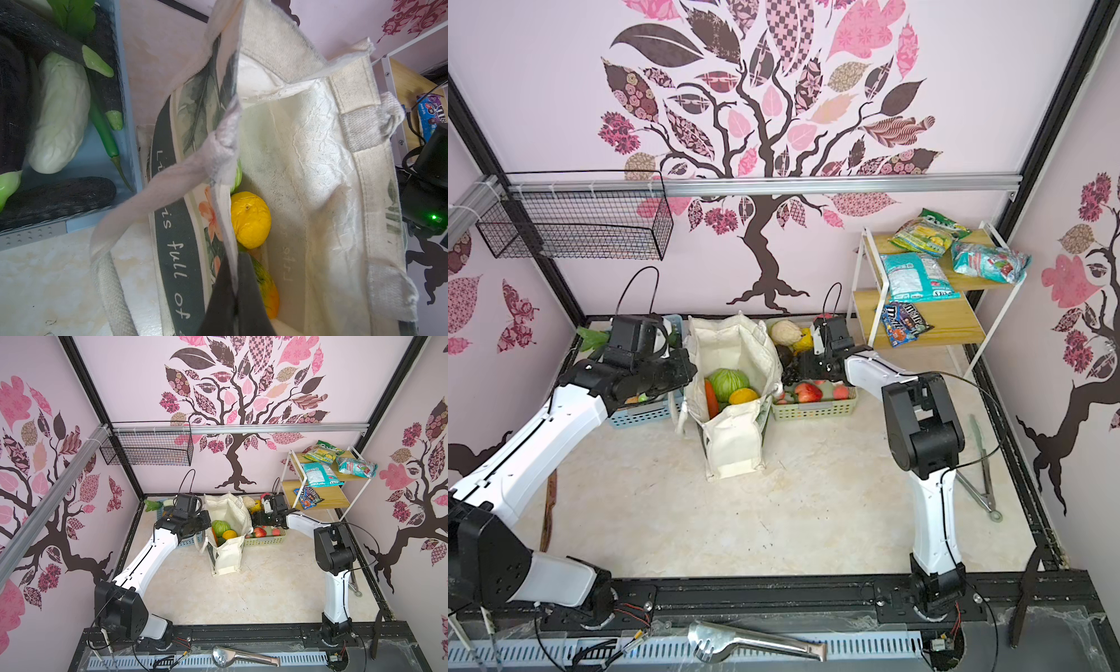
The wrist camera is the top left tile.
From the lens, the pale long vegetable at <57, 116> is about 0.21m away.
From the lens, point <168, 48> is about 0.33m away.
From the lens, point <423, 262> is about 0.56m away.
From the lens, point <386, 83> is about 0.34m away.
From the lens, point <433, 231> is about 0.23m away.
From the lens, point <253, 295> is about 0.07m away.
